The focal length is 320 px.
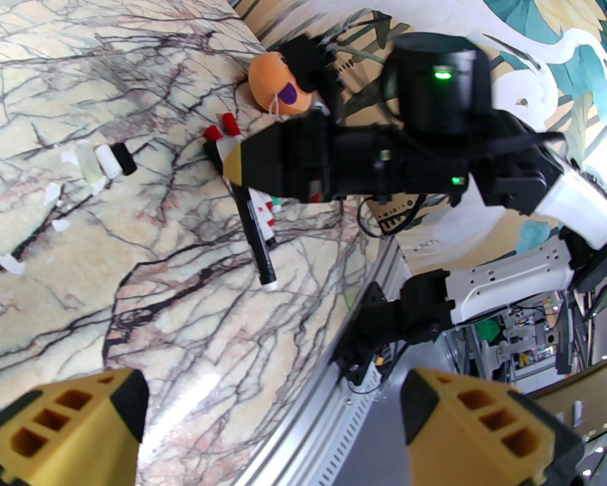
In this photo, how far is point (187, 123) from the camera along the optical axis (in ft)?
1.188

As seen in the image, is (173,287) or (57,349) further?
(173,287)

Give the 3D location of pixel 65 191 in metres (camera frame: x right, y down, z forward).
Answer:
(-0.179, -0.035, 0.222)

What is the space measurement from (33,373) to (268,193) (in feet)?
0.742

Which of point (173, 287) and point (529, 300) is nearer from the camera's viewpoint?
point (173, 287)

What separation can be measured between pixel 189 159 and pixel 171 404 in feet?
0.841

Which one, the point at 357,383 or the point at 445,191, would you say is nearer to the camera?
the point at 445,191

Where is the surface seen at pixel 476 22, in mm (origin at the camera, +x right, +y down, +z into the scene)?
(418, -439, 429)

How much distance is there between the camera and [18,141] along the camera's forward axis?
0.639 feet

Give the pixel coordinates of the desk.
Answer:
(199, 332)

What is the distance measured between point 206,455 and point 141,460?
6.3 cm

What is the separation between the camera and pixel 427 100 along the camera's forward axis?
0.536 ft

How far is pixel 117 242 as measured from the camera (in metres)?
0.246

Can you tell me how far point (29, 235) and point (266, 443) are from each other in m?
0.288

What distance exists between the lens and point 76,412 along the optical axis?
0.056 meters

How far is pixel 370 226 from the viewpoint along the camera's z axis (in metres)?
0.629

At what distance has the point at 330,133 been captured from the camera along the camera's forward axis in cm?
22.1

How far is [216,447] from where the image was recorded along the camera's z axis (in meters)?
0.228
